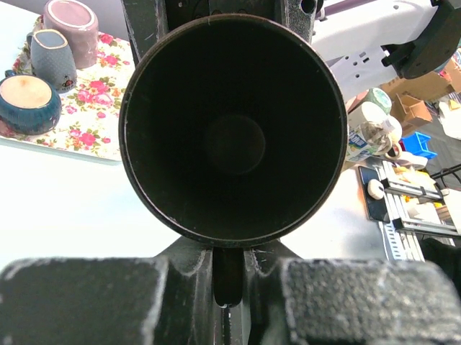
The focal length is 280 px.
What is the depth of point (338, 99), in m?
0.084
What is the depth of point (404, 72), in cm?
37.5
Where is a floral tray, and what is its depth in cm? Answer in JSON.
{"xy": [87, 129], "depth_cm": 49.4}
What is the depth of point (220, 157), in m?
0.148
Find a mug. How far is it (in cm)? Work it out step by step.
Pixel: (53, 65)
Edges: (32, 64), (72, 57)
Size in pixels = sqrt((72 - 32)^2 + (64 - 57)^2) = 41 px
Actual size ≈ 6.4 cm
Depth = focal length * actual size / size in pixels = 280 * 6.4 / 41 = 43.7 cm
